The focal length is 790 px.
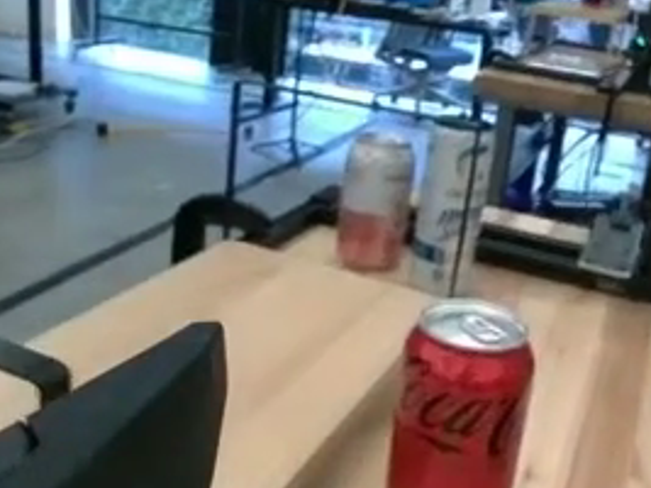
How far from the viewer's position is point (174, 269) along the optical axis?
0.620 m

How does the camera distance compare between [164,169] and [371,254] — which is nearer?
[371,254]

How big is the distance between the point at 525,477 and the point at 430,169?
11.41 inches

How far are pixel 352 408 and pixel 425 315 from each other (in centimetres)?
9.7

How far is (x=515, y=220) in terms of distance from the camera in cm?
96.6

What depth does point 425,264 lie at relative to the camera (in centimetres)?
72.1

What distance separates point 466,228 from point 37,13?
346.7 centimetres

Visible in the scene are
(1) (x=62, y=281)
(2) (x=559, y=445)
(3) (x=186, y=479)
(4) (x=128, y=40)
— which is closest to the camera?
(3) (x=186, y=479)

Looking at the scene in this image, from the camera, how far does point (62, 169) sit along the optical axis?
138.67 inches

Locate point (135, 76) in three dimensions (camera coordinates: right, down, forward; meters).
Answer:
(-1.155, -1.021, 4.866)

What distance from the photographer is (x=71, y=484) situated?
0.066m

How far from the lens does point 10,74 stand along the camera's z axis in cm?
397.3

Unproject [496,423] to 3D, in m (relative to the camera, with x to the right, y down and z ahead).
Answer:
(0.082, 0.086, 0.378)

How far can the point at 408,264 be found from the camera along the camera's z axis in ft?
2.569

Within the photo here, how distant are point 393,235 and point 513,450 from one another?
383mm

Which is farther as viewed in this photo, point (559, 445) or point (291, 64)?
point (291, 64)

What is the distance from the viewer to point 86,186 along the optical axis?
3.344m

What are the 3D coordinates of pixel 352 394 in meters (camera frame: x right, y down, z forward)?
(0.017, 0.090, 0.478)

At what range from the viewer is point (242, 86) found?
420.1 centimetres

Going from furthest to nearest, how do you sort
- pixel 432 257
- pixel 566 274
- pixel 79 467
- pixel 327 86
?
pixel 327 86 > pixel 566 274 > pixel 432 257 > pixel 79 467

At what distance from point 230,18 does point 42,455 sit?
470.4 centimetres

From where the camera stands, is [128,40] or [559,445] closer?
[559,445]

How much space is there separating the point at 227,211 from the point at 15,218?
2352mm
